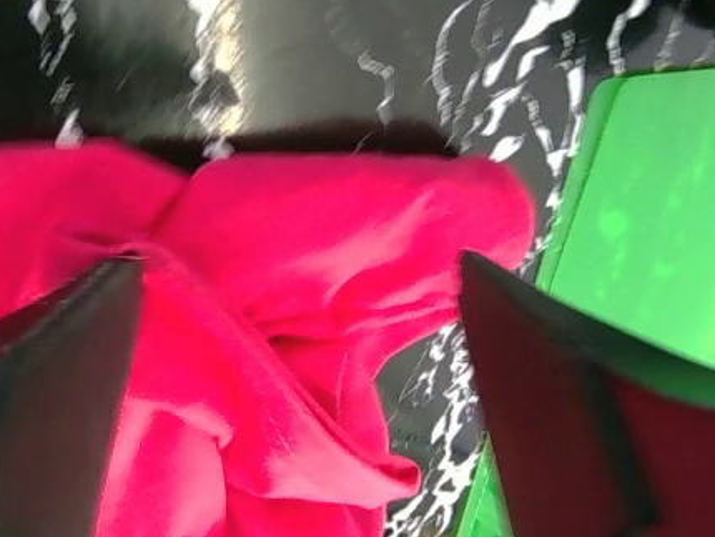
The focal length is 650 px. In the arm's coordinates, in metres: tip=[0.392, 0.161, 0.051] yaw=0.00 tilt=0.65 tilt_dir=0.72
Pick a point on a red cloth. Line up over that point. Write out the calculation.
Red cloth: at (298, 268)
Spot straight below the gripper: (255, 228)
Gap right in the image ≈ 0.010 m
Gap up in the image ≈ -0.012 m
Image right, in the arm's axes = (cos(yaw), sin(yaw)) = (cos(0.00), sin(0.00)) = (1.000, 0.000)
Image up, in the arm's axes = (-sin(yaw), cos(yaw)) = (0.000, 1.000)
Move = gap right * image right + gap up * image up = 0.010 * (1.000, 0.000) + (-0.012) * (0.000, 1.000) = (0.010, -0.012) m
Goal = tip + move = (0.392, 0.161) + (0.010, -0.012) = (0.402, 0.149) m
Length of the move = sqrt(0.010^2 + (-0.012)^2) = 0.016 m
Lined up before the move (within 0.02 m)? 0.016 < 0.02, so yes
